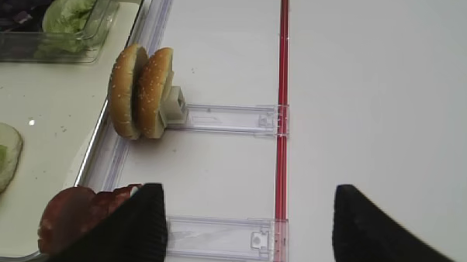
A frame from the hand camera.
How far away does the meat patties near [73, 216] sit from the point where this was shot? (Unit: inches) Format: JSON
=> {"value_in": 11.2}
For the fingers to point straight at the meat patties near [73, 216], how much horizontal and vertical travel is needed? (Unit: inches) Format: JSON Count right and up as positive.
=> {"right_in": -5.1, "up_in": -4.1}
